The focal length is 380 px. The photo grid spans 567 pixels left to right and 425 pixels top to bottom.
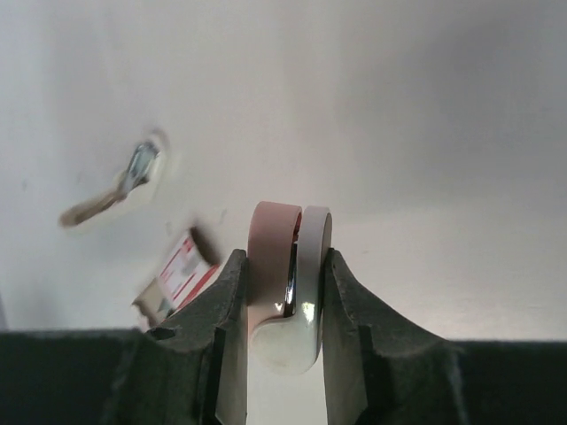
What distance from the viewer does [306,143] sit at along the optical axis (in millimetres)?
236

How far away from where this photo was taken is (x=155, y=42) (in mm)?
312

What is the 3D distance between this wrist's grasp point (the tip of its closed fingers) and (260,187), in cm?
12.1

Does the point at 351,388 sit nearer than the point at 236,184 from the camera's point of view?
Yes

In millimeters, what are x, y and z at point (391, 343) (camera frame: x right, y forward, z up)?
(18, 64, -22)

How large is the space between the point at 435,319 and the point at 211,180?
0.606ft

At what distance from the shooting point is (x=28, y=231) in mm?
550

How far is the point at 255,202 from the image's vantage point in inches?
10.61

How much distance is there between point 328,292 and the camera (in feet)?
0.35

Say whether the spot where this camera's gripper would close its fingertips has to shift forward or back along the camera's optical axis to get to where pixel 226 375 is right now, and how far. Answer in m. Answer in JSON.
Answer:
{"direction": "back", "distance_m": 0.083}

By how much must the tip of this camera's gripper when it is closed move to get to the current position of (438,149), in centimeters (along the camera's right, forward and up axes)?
(7.5, 3.8, 4.9)

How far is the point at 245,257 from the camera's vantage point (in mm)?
130

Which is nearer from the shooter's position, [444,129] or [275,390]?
[444,129]

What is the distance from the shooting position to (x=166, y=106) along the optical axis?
316 millimetres

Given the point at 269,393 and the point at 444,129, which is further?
the point at 269,393

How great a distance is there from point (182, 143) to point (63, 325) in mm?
370

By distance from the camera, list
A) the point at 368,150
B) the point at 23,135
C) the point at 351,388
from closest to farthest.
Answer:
the point at 351,388 < the point at 368,150 < the point at 23,135

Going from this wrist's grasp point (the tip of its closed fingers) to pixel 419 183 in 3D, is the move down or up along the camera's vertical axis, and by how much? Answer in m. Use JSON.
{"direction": "up", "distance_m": 0.032}

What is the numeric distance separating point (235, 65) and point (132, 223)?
0.641 feet

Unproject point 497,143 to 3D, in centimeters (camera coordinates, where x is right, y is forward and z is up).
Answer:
(9.8, 17.1, 3.2)

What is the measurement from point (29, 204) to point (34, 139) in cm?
9.7

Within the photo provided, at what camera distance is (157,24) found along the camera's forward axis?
307mm

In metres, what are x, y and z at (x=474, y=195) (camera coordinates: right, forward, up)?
(0.092, 0.181, 0.008)

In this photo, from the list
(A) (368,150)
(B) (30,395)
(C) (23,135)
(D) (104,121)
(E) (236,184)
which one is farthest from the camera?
(C) (23,135)

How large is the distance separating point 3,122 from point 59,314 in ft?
0.93

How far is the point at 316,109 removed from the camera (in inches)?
8.95

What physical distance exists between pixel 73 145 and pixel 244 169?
261 millimetres
